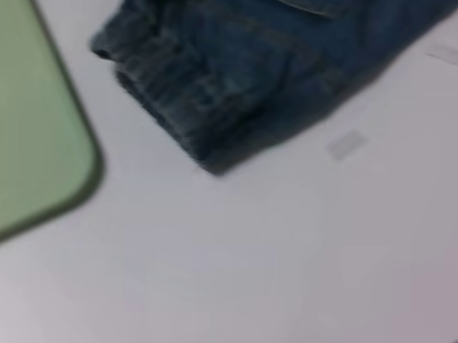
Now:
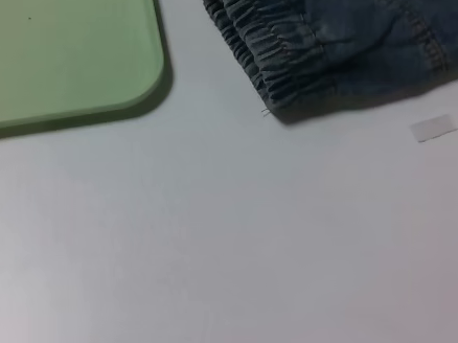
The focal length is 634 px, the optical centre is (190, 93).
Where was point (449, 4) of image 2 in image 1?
[334, 29]
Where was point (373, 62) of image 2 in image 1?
[280, 102]
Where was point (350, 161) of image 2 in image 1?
[281, 196]
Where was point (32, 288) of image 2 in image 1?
out of view
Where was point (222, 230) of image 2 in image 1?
[183, 293]
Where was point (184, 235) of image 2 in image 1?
[151, 308]
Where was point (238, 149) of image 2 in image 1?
[181, 211]
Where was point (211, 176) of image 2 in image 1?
[162, 244]
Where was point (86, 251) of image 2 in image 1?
out of view
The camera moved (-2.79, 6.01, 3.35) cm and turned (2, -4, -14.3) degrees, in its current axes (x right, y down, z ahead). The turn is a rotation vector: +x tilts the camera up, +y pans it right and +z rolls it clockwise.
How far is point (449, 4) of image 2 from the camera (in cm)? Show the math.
Same point in image 1: (334, 29)
Lens distortion: small
With the camera's turn undone = (334, 29) rotated by (-2, 4, 14.3) degrees = (389, 94)
Parallax in y = 94 - 4 = 90 px
Pixels from centre = 94 - 93 = 1 px
Depth = (focal length · move down - pixels from centre · move ahead) / parallax = (634 · 6.01 - 1 · 3.35) / 90 = (3810.34 - 3.35) / 90 = 3806.99 / 90 = 42.3 cm
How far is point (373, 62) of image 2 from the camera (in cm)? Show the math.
Same point in image 1: (280, 102)
Lens distortion: small
With the camera's turn undone = (280, 102) rotated by (-2, 4, 14.3) degrees = (318, 152)
Parallax in y = 152 - 62 = 90 px
Pixels from centre = 152 - 93 = 59 px
Depth = (focal length · move down - pixels from centre · move ahead) / parallax = (634 · 6.01 - 59 · 3.35) / 90 = (3810.34 - 197.65) / 90 = 3612.69 / 90 = 40.1 cm
